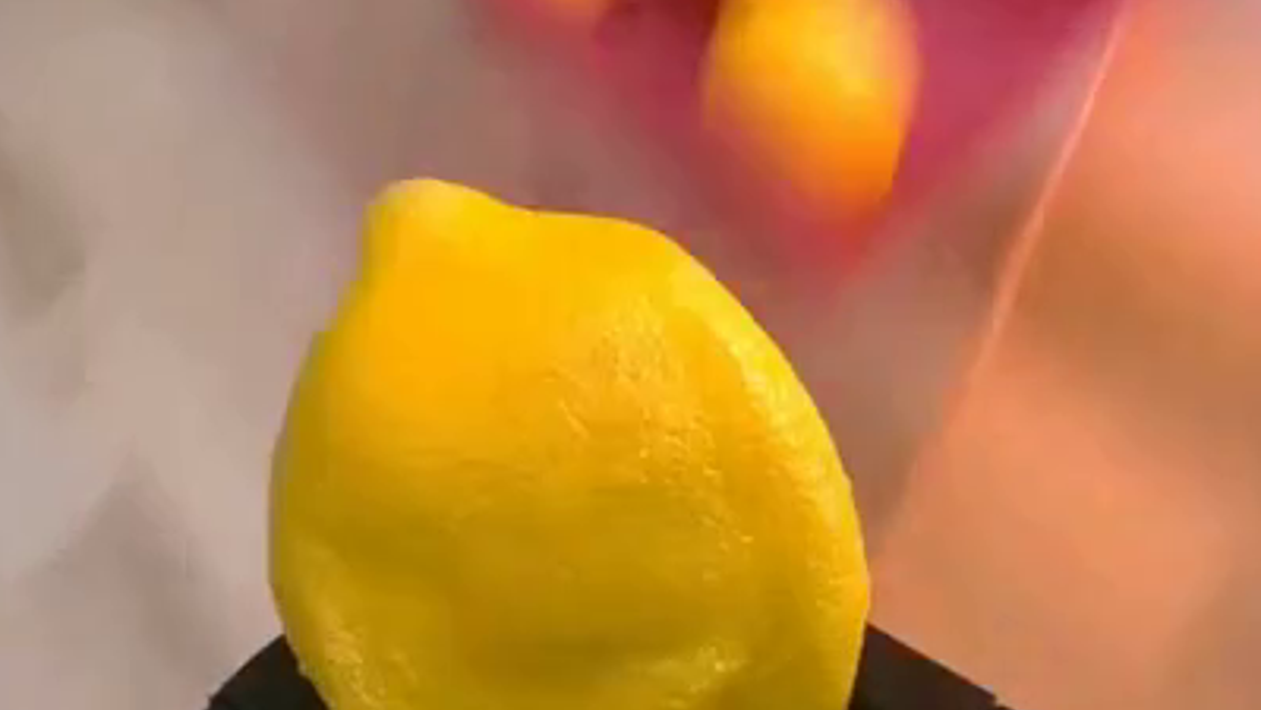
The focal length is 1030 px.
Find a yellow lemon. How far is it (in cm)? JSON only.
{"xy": [565, 572], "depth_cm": 7.7}
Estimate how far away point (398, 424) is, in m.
0.08
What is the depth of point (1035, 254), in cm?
30.2
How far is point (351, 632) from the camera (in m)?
0.08
